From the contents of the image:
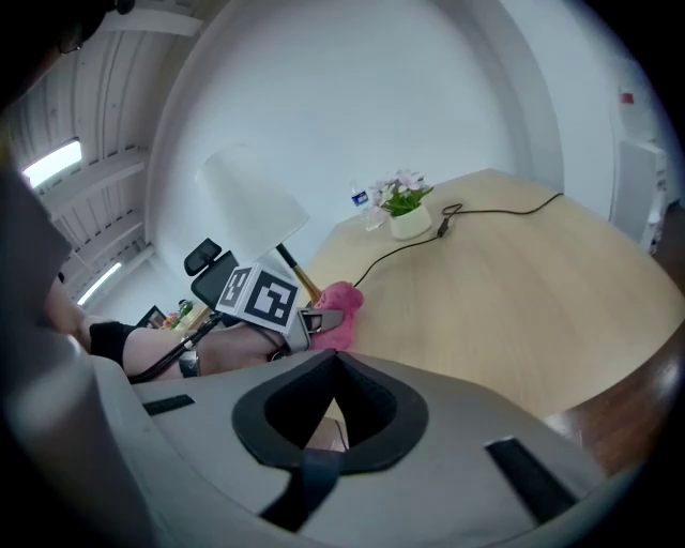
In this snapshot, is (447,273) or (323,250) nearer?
(447,273)

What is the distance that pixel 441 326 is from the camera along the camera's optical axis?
0.224m

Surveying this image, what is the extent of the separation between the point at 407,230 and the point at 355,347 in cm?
36.8

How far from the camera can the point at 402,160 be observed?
0.754 m

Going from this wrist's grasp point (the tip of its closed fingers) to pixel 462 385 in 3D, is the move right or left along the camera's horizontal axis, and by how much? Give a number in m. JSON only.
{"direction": "right", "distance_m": 0.065}

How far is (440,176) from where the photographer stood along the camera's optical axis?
0.737 m

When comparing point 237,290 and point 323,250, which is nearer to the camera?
point 237,290

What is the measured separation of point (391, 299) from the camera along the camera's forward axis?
0.328 metres

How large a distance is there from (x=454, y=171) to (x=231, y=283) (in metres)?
1.093

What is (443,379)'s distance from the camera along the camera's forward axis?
0.063 m

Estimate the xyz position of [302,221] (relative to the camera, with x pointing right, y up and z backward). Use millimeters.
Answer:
(-59, 82, -253)

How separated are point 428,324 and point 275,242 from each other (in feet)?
0.901

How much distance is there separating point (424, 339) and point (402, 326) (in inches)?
1.79

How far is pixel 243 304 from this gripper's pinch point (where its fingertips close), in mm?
104

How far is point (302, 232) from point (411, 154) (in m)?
0.912

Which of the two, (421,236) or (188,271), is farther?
(188,271)

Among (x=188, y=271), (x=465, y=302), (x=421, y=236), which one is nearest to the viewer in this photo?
(x=465, y=302)

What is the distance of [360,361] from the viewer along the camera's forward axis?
0.090 m

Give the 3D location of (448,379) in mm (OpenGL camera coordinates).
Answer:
(55, -55, -63)

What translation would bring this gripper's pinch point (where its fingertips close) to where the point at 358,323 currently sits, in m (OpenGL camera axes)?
(0.047, -0.056, -0.215)

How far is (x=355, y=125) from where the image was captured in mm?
706

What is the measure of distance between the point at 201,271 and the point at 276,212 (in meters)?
1.326

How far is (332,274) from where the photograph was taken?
0.545 metres

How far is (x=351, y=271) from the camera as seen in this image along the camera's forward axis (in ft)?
1.630

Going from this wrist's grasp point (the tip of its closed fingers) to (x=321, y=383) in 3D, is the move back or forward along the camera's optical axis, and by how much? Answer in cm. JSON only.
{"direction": "back", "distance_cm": 2.2}

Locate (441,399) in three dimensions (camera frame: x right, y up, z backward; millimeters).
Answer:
(42, -53, -49)

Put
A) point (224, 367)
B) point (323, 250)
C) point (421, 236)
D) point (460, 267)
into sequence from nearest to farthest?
point (224, 367) → point (460, 267) → point (421, 236) → point (323, 250)
